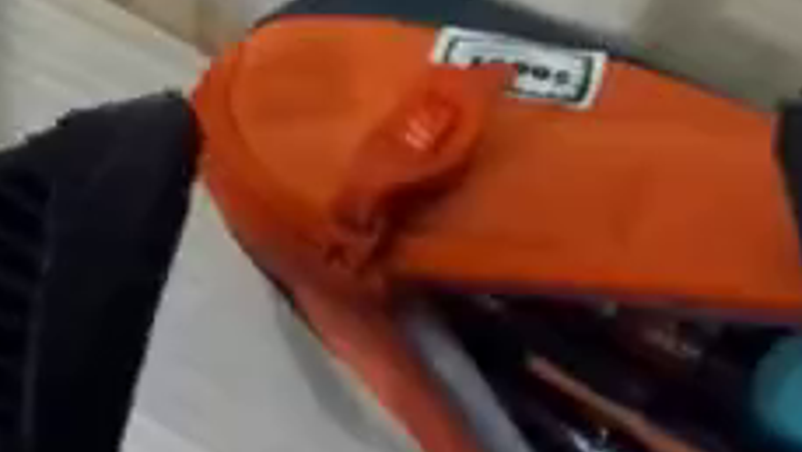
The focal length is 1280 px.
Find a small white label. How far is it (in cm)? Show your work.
Pixel: (558, 71)
Edge pixels: (436, 54), (602, 82)
Apparent size = √((602 − 436)² + (82 − 54)²) = 168 px
True size ≈ 3.6 cm
Depth = focal length × true size ÷ apparent size = 1280 × 3.6 ÷ 168 = 27.4 cm
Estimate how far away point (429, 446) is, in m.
0.25
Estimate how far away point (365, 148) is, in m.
0.24
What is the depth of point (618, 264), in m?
0.23
